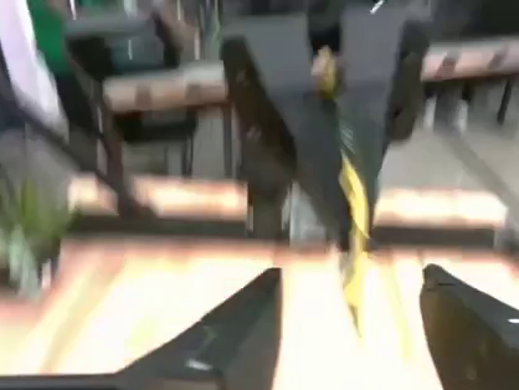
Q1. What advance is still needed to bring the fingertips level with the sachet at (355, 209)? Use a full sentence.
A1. In the gripper's forward direction, the gap from the tips to the sachet at (355, 209) measures 8 mm.

